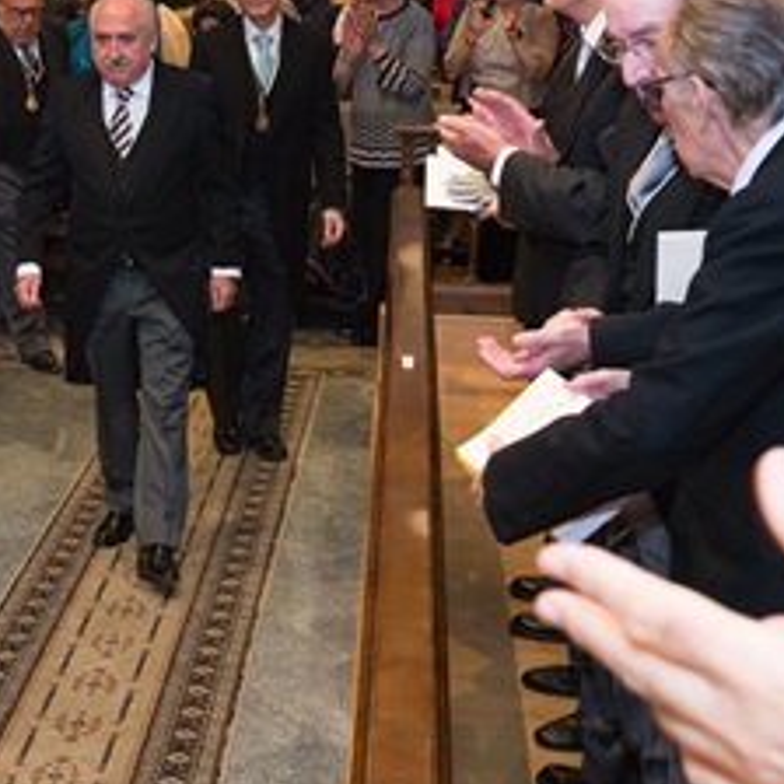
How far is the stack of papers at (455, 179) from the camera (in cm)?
534.4
